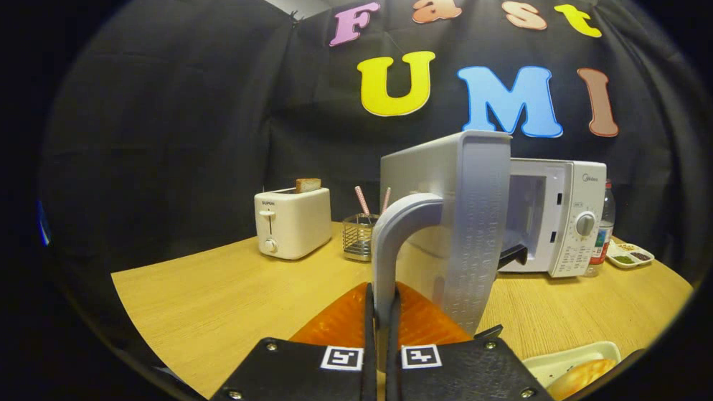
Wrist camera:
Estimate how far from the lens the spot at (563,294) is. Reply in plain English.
That's 0.245 metres.
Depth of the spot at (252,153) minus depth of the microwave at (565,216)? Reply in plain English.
0.679 metres farther.
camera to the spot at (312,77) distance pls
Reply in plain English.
0.913 metres or so.
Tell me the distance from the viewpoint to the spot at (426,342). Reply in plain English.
Close to 0.078 metres.
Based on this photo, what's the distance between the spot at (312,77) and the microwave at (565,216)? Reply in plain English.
It comes to 1.075 metres.
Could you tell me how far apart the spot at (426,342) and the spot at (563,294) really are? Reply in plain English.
0.374 metres
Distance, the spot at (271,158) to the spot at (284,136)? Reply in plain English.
roughly 0.131 metres
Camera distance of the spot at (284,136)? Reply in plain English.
The depth is 0.983 metres.
